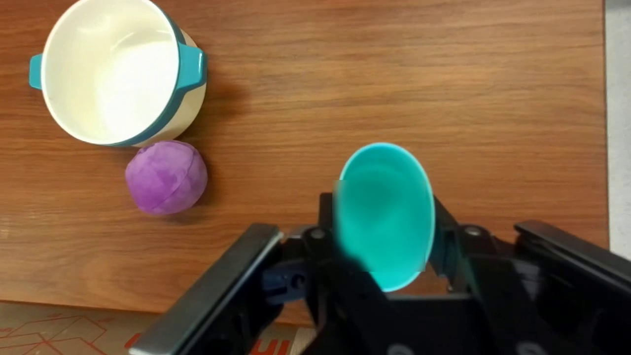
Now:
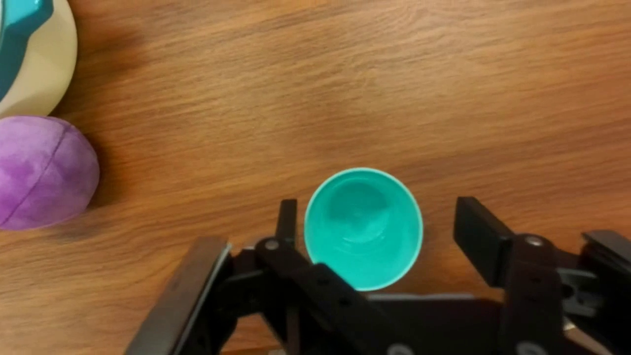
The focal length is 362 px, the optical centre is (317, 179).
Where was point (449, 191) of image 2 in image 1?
hidden
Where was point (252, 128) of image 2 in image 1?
[314, 170]
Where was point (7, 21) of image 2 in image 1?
[178, 86]
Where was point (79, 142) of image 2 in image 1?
[200, 163]
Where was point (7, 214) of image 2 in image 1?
[154, 205]
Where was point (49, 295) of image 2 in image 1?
[155, 259]
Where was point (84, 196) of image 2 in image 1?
[196, 199]
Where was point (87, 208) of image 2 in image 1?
[193, 205]
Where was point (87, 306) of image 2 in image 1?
[180, 271]
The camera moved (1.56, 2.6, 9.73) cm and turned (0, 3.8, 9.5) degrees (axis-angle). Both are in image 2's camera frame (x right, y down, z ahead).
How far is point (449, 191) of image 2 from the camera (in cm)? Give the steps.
In image 1: hidden, so can't triangulate
Depth: about 21.6 cm
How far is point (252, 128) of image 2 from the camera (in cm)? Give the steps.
In image 1: (314, 170)
Lens distortion: small
Corrected for the turn = (314, 170) rotated by (0, -3.8, -9.5) degrees = (289, 173)
Parallax in y = 173 - 128 = 45 px
Pixels from centre = 173 - 179 = -6 px
Depth = (focal length * move down - pixels from centre * move ahead) / parallax = (362 * 2.6 - (-6) * 9.73) / 45 = (941.2 - (-58.38)) / 45 = 999.58 / 45 = 22.2 cm
